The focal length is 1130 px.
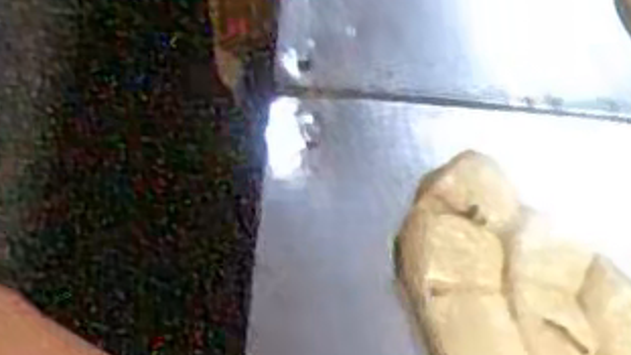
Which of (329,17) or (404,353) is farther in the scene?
(329,17)

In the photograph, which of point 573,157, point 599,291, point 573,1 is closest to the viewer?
point 599,291

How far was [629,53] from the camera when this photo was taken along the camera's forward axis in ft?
2.886

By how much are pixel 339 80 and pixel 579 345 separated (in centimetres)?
22.1

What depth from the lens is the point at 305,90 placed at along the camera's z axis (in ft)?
2.302

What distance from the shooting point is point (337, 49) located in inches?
28.51

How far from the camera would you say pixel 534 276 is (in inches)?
25.18

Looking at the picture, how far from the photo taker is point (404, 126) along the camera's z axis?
694mm

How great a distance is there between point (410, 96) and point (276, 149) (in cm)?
9.0

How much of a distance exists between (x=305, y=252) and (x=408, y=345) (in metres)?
0.084

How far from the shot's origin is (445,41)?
28.62 inches

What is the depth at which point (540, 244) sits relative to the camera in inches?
25.35

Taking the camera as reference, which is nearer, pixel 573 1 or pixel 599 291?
pixel 599 291

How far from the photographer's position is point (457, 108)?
0.704 meters

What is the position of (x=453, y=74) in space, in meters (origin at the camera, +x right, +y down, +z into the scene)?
(0.087, -0.065, 0.716)

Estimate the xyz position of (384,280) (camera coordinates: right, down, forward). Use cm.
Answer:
(4.0, 6.0, 65.6)

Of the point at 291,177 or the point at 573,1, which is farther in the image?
the point at 573,1

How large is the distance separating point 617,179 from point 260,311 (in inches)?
9.18

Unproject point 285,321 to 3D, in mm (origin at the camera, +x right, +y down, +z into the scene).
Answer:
(-17, 83, 654)

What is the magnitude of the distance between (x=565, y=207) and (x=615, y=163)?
0.141ft

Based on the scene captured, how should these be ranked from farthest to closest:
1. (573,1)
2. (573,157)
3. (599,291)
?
(573,1), (573,157), (599,291)

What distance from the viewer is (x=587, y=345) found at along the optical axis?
0.624 meters

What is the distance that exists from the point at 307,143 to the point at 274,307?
105 mm
